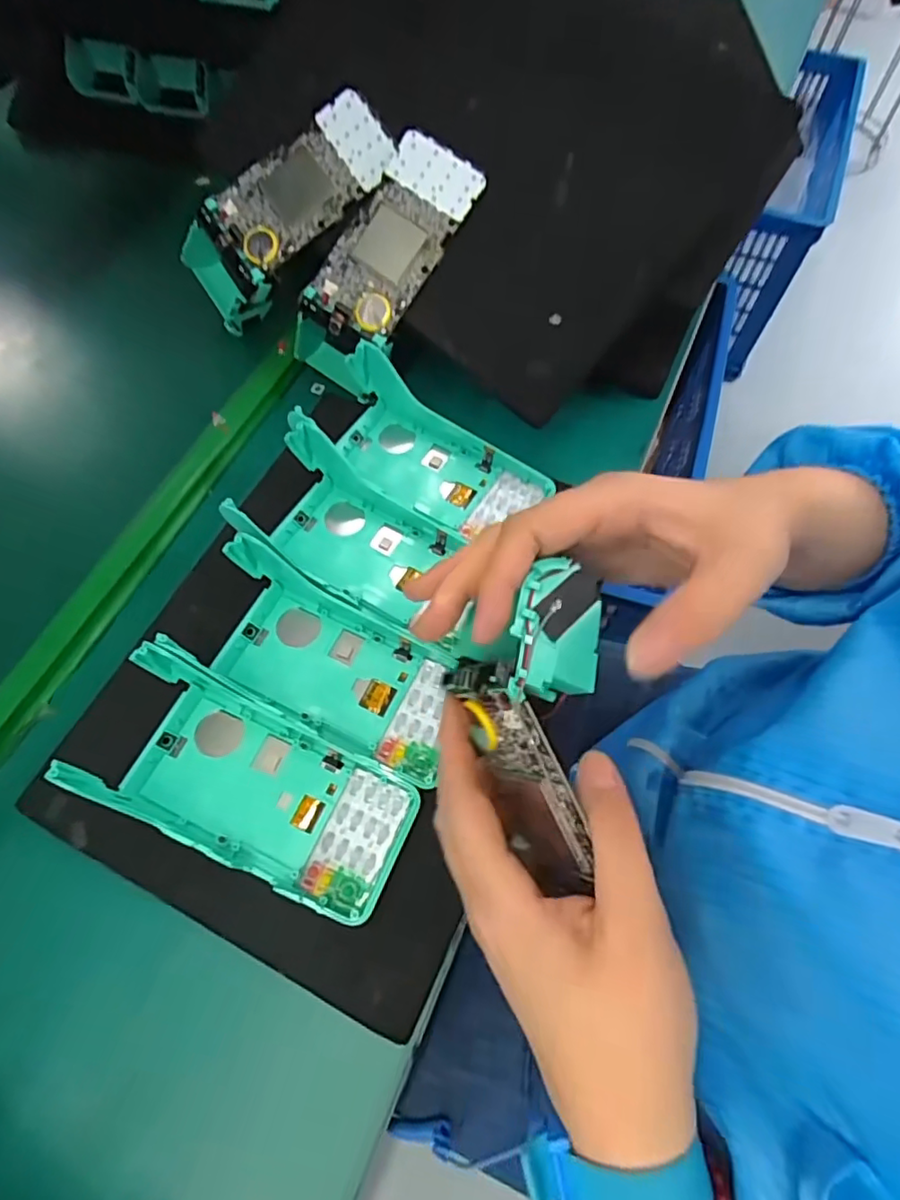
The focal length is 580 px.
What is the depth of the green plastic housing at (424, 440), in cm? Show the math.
Endpoints: (331, 358), (528, 508)
Physical size ≈ 16.9 cm
Size in the image = √((528 - 331)² + (508 - 358)²) = 248 px
Distance from the camera = focal length · physical size / size in the image = 580 · 16.9 / 248 = 39.5 cm
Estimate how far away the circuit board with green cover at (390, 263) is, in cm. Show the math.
Endpoints: (447, 148), (314, 369)
Physical size ≈ 18.3 cm
Size in the image = √((447 - 314)² + (369 - 148)²) = 258 px
Distance from the camera = focal length · physical size / size in the image = 580 · 18.3 / 258 = 41.1 cm
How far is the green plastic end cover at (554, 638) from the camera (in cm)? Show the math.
Endpoints: (561, 557), (549, 701)
Physical size ≈ 5.8 cm
Size in the image = √((561 - 549)² + (701 - 557)²) = 144 px
Distance from the camera = focal length · physical size / size in the image = 580 · 5.8 / 144 = 23.4 cm
